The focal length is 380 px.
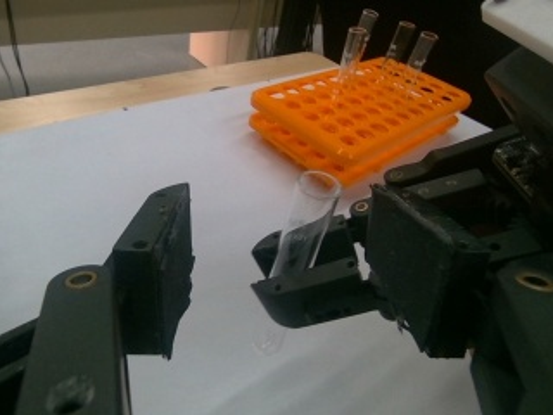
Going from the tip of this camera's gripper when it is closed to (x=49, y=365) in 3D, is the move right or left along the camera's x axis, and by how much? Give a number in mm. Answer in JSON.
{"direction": "left", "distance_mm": 30}

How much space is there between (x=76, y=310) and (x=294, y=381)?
0.17m

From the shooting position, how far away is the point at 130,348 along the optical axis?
0.08 meters

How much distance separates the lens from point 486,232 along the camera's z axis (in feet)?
0.49

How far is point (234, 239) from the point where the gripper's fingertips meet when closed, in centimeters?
16.7

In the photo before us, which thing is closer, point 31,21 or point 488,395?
point 488,395

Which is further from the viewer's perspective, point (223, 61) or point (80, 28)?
point (223, 61)

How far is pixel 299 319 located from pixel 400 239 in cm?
6.3

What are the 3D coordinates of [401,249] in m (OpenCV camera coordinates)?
(0.028, 0.009, 0.087)

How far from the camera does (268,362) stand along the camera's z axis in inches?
8.35

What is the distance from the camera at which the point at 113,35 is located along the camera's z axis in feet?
4.50

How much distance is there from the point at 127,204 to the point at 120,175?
0.04 m

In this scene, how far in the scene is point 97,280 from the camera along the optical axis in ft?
0.22

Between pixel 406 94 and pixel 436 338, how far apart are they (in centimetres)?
38.6

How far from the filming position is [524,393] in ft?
0.18

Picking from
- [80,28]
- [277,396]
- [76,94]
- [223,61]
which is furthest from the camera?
[223,61]

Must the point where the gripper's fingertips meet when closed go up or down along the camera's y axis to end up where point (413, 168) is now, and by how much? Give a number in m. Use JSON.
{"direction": "up", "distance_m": 0.019}

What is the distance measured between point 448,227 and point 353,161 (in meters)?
0.24

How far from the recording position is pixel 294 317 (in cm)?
13.7

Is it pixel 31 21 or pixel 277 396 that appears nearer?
pixel 277 396

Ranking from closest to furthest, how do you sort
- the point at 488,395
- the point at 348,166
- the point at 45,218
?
the point at 488,395 → the point at 45,218 → the point at 348,166

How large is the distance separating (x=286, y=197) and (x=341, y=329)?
0.12 m

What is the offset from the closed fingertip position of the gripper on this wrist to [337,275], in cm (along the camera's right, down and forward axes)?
(2.1, 2.1, 1.9)

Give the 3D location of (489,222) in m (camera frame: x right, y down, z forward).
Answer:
(0.080, 0.006, 0.149)

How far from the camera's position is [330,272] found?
0.13 metres

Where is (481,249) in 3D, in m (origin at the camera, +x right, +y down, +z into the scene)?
(0.036, 0.007, 0.070)

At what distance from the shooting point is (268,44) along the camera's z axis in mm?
1776
